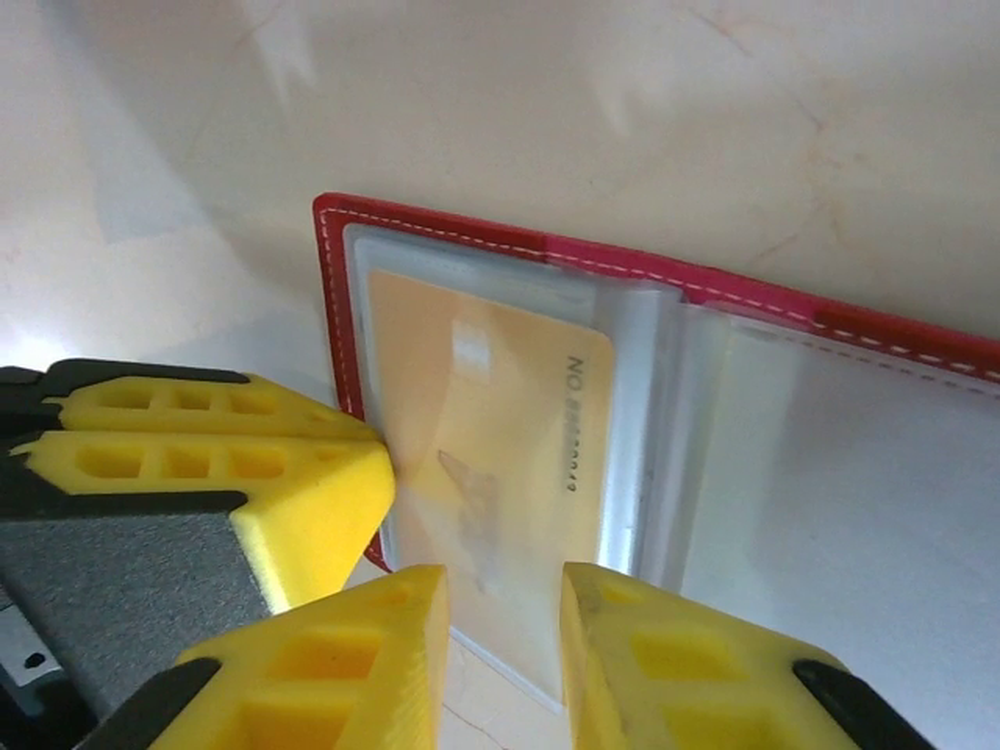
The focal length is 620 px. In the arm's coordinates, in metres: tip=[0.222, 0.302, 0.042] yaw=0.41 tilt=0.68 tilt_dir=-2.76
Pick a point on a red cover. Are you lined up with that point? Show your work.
Red cover: at (957, 352)
Spot straight below the gripper: (578, 528)
Error right in the image ≈ 0.043 m
Error up in the image ≈ 0.044 m
Image right, in the arm's axes = (cos(yaw), sin(yaw)) = (cos(0.41), sin(0.41)) = (0.917, 0.399)
Image up, in the arm's axes = (-sin(yaw), cos(yaw)) = (-0.399, 0.917)
Move = error right × image right + error up × image up = 0.043 × (0.917, 0.399) + 0.044 × (-0.399, 0.917) = (0.022, 0.058) m
Target = tip + move = (0.222, 0.302) + (0.022, 0.058) = (0.244, 0.360) m
Length of the move = √(0.022² + 0.058²) = 0.062 m
Lined up (within 0.02 m)? 0.062 ≥ 0.02, so no
